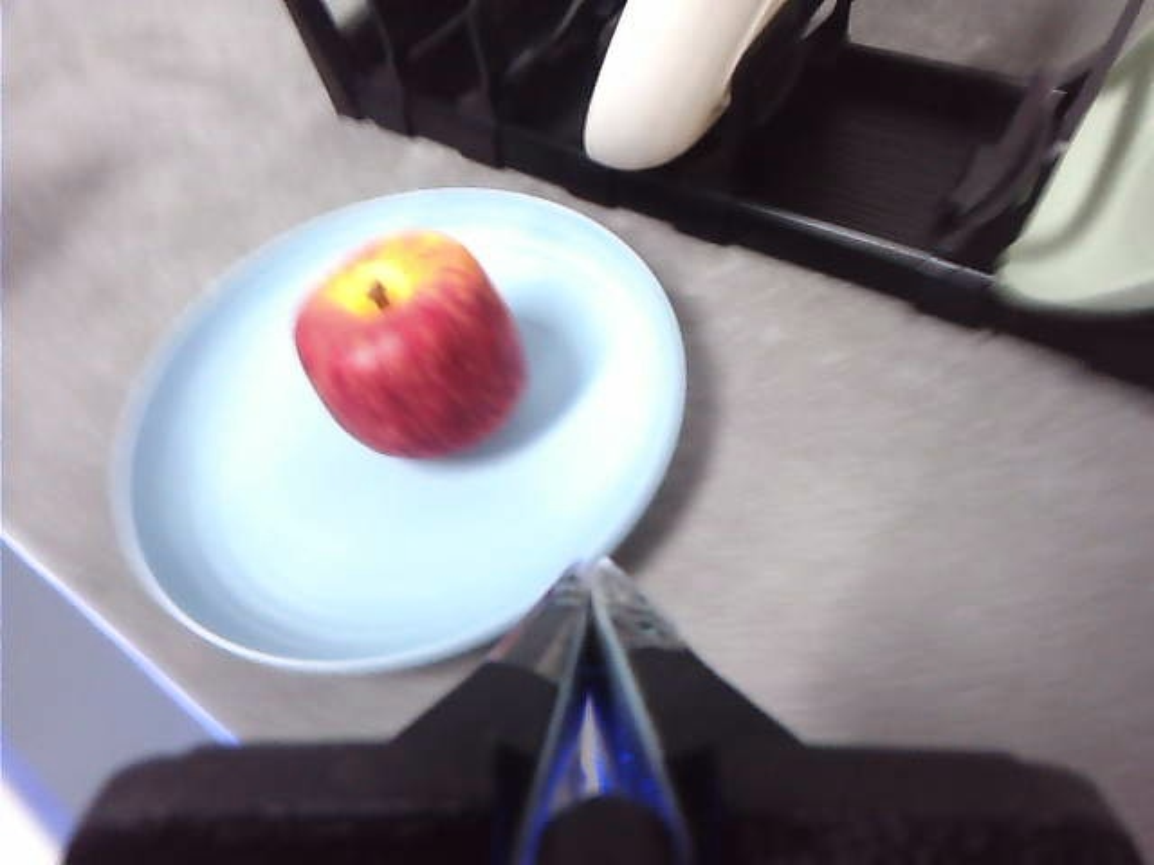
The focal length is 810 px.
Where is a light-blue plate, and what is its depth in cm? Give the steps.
Position in the image: (235, 541)
Edge pixels: (161, 604), (633, 251)
Size in pixels = sqrt((633 - 161)^2 + (604 - 251)^2) = 589 px
Real size: about 19.8 cm
Distance = focal length * real size / size in pixels = 810 * 19.8 / 589 = 27.2 cm
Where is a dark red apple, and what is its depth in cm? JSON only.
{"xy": [410, 341], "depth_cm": 24.0}
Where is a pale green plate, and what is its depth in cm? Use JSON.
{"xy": [1089, 235], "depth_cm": 28.2}
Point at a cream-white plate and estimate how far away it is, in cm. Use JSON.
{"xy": [677, 81], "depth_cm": 24.1}
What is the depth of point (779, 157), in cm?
34.2
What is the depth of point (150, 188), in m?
0.404
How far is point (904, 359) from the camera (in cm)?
29.1
